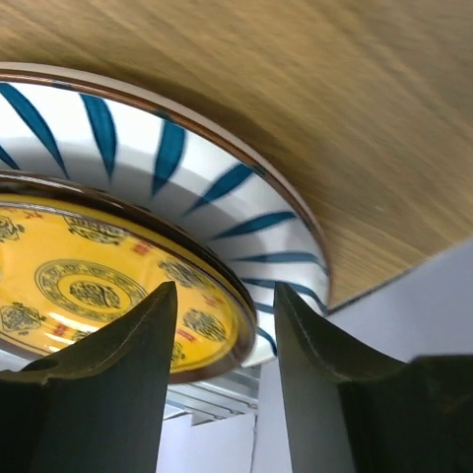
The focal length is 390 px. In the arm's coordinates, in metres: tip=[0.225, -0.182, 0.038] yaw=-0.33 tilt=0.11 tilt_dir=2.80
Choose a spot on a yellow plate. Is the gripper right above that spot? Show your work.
Yellow plate: at (36, 271)
Spot straight below the gripper: (224, 289)
Gap right in the image ≈ -0.085 m
Gap up in the image ≈ -0.013 m (as if seen from straight overhead; perspective puts the point's pixel above the landing spot)
Image right, in the arm's axes = (cos(yaw), sin(yaw)) = (cos(-0.33), sin(-0.33)) = (0.946, -0.324)
Image up, in the arm's axes = (-sin(yaw), cos(yaw)) = (0.324, 0.946)
Move = gap right × image right + gap up × image up = -0.085 × (0.946, -0.324) + (-0.013) × (0.324, 0.946) = (-0.085, 0.015) m
Goal = tip + move = (0.225, -0.182) + (-0.085, 0.015) = (0.140, -0.167) m
Length of the move = √((-0.085)² + 0.015²) = 0.086 m
Lined up (within 0.02 m)? 0.086 ≥ 0.02, so no
